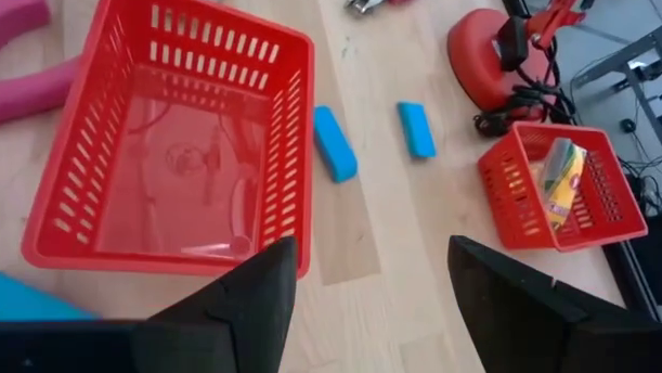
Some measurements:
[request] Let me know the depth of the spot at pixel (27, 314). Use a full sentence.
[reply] The spot at pixel (27, 314) has a depth from the camera of 15.9 cm.
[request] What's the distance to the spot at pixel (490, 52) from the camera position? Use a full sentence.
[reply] As far as I can tell, the spot at pixel (490, 52) is 37.3 cm from the camera.
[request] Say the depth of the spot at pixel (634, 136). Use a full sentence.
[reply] The distance from the camera to the spot at pixel (634, 136) is 238.4 cm.
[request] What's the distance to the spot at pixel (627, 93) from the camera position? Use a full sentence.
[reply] The range from the camera to the spot at pixel (627, 93) is 259.4 cm.
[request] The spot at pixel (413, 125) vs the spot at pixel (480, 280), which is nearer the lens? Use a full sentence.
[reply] Between the spot at pixel (480, 280) and the spot at pixel (413, 125), the nearer to the camera turns out to be the spot at pixel (480, 280).
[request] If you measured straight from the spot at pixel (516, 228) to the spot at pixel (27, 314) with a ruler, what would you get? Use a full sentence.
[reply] The direct distance between the spot at pixel (516, 228) and the spot at pixel (27, 314) works out to 33.0 cm.
